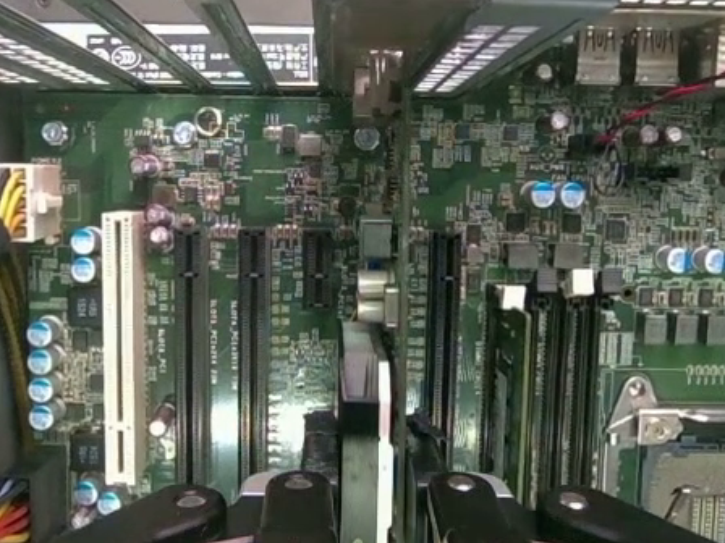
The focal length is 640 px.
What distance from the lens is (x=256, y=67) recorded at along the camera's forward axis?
0.16 metres

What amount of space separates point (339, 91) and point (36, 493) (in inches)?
6.08

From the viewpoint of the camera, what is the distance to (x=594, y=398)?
21.7 centimetres

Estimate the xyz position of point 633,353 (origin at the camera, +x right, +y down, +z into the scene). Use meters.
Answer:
(0.091, 0.027, 0.218)

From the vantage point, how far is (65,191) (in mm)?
200

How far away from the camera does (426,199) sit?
0.21 meters

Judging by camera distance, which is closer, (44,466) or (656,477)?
(44,466)

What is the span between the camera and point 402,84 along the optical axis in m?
0.17

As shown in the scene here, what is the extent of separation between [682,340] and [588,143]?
73mm

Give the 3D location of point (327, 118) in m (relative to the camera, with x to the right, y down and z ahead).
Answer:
(-0.011, -0.049, 0.203)

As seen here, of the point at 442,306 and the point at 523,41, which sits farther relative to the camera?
the point at 442,306

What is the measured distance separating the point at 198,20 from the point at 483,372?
14.6 centimetres

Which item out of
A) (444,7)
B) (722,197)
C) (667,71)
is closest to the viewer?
(444,7)

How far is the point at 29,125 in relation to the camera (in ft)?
0.65

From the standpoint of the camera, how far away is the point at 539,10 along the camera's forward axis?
0.10 metres

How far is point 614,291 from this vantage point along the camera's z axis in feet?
0.65

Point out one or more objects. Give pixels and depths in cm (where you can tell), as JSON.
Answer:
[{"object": "gpu", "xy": [368, 441]}, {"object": "green motherboard", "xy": [261, 185], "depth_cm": 20.4}]
